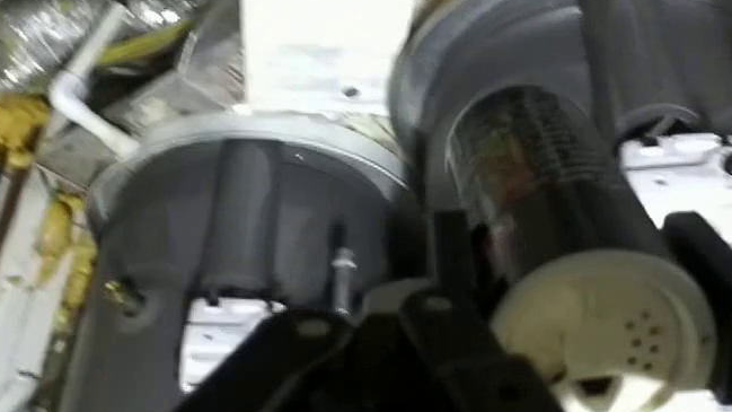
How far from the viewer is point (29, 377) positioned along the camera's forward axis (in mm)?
1370

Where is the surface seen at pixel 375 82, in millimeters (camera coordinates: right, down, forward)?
(13, -168, 1125)

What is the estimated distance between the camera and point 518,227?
149mm

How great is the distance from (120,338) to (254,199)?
25.2 centimetres

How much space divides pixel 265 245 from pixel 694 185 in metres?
0.59

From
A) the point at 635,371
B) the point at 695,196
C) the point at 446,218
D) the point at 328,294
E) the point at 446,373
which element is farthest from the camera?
the point at 328,294

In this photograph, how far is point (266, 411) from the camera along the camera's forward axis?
102 mm

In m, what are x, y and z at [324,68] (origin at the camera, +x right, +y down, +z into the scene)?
(-0.055, -0.186, 1.111)

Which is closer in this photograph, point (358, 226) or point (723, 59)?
point (723, 59)

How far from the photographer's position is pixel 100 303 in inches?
46.86

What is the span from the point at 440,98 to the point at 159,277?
1.459 ft

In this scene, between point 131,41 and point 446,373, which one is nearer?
point 446,373

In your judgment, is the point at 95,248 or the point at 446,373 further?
the point at 95,248

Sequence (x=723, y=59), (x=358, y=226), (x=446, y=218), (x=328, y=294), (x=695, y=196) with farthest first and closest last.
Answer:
(x=358, y=226) → (x=328, y=294) → (x=723, y=59) → (x=695, y=196) → (x=446, y=218)

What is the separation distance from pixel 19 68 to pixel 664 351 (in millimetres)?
1284

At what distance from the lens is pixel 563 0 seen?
3.130 feet

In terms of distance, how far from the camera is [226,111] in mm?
1194

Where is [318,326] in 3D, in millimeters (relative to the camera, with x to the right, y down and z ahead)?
(-7, 17, 119)

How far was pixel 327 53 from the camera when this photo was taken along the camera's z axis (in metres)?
1.09

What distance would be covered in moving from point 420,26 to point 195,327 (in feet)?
1.54

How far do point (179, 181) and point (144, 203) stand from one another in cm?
6.4

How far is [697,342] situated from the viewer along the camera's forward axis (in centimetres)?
13.8

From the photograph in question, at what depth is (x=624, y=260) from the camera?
0.444 feet
